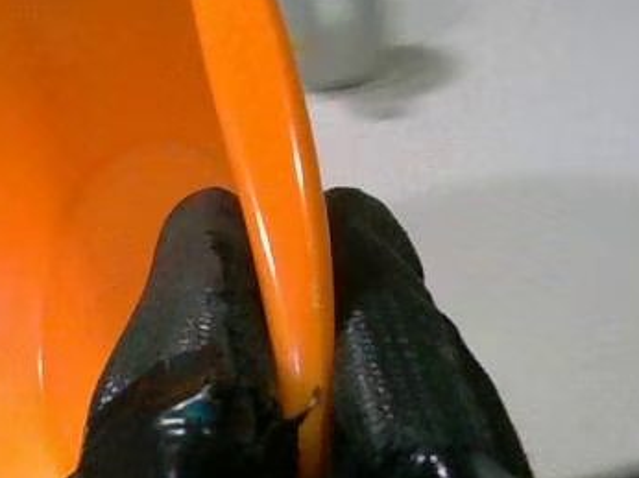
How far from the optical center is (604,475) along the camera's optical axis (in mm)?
255

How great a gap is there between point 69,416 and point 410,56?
1.238 feet

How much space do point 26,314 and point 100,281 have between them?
0.103ft

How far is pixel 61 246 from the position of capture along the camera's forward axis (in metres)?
0.19

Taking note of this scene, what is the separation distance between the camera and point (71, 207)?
0.608ft

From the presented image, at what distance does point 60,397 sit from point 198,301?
0.14 metres

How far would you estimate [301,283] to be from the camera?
0.216 ft

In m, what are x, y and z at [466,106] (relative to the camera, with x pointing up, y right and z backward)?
(0.077, 0.084, -0.442)

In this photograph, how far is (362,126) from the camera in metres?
0.44

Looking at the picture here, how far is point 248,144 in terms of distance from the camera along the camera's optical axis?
0.07 metres

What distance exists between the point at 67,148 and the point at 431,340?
0.14 m

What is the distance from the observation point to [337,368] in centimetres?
6.5

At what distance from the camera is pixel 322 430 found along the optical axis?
0.211ft

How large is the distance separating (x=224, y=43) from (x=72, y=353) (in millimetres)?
133

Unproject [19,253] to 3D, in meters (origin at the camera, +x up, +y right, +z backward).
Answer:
(-0.004, -0.080, -0.193)

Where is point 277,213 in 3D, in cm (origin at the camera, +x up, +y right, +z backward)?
(0.2, -0.4, -6.8)

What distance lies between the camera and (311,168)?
0.07 m
